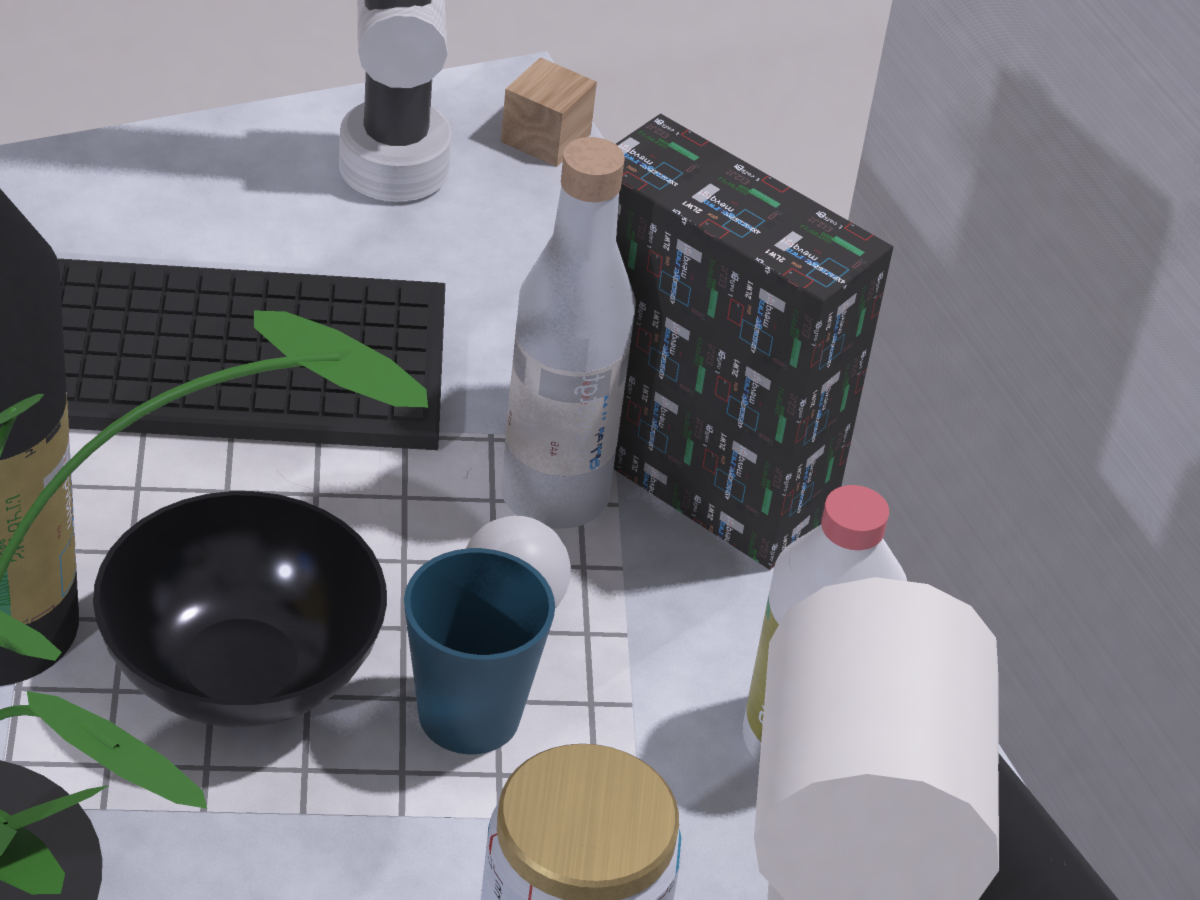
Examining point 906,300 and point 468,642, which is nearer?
point 468,642

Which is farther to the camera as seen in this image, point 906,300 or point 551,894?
point 906,300

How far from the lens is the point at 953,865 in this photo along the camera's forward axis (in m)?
1.000

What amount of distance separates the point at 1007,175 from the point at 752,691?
569mm

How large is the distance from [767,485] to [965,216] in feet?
1.624

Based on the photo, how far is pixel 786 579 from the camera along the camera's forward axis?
4.262ft

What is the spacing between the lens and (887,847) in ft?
3.272

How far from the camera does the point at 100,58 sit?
9.165 ft

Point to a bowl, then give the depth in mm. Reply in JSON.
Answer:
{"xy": [240, 606], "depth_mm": 1408}

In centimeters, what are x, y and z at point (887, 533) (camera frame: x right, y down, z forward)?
(21.9, 6.4, 208.7)

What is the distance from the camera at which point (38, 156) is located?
166.5cm

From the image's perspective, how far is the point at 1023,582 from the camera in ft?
6.237

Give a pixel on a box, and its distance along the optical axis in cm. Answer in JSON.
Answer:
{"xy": [739, 339], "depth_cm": 139.2}

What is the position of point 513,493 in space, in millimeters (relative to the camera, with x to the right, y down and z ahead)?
(-47, 23, 1475)

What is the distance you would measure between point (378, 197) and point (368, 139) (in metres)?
0.036

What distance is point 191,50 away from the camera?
9.244 ft

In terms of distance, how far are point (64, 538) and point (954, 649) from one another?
1.638 ft

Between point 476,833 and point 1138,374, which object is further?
point 1138,374

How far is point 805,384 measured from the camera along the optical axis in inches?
54.19
